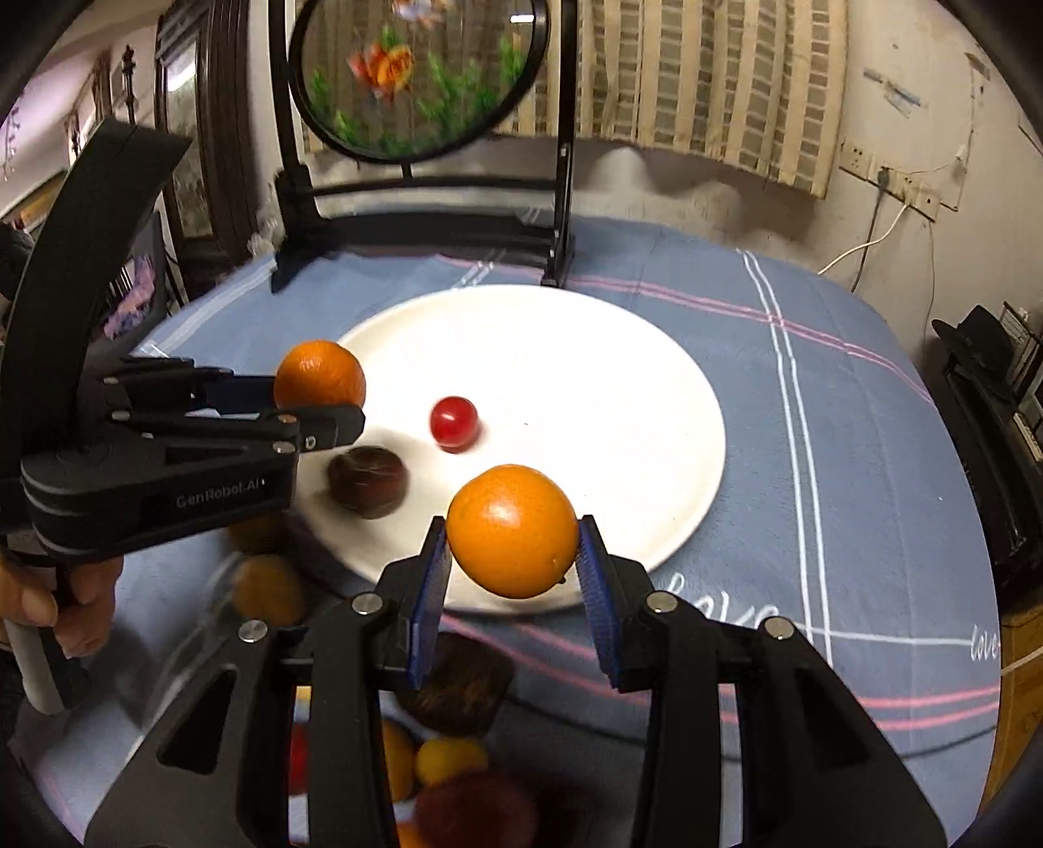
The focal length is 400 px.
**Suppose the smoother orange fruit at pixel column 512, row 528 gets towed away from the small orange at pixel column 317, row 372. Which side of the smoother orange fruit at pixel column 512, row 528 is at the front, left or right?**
Right.

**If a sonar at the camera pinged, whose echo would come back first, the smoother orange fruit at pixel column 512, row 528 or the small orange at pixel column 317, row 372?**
The smoother orange fruit.

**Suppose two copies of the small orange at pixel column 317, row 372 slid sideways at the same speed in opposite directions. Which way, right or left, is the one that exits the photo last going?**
Right.

